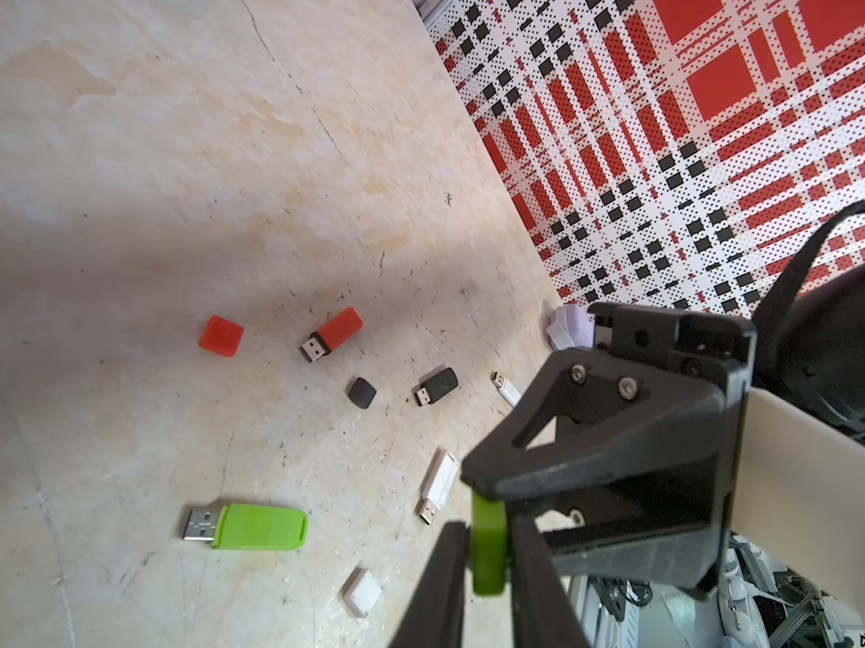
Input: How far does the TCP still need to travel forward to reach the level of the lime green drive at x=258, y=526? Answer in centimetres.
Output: 6.7 centimetres.
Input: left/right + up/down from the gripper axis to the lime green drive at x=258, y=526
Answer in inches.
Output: Left by 4.6 inches, down by 3.4 inches.
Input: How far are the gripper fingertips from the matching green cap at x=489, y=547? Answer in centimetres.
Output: 0.5 centimetres.
